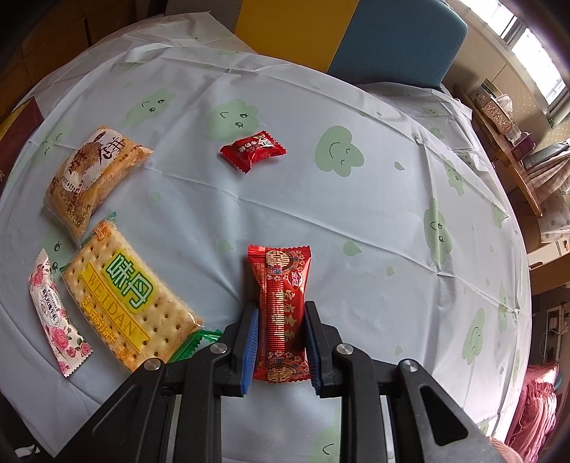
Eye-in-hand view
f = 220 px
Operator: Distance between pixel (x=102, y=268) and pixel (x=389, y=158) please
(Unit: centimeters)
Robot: Best guess: 25.4 cm.
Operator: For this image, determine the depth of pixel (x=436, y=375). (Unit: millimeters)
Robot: Estimated at 126 mm.
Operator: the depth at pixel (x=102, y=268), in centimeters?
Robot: Maybe 9.3 cm.
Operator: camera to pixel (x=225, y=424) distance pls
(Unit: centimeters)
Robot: It's roughly 9.3 cm from the lens.
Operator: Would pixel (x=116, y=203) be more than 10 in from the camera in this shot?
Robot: no
